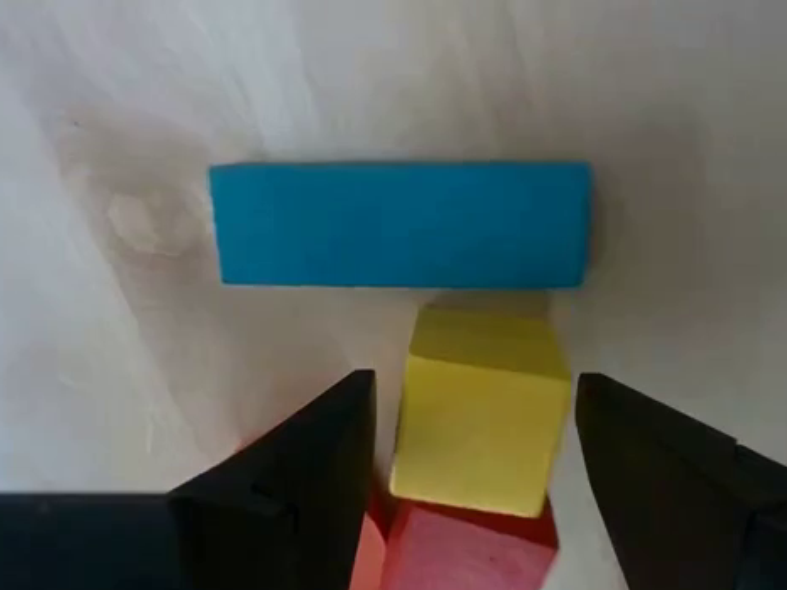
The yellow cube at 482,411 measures 3 centimeters across.
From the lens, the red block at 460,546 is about 11 centimeters away.
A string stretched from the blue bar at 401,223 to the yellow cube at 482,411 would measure 4 centimeters.
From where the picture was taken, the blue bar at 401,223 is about 11 centimeters away.
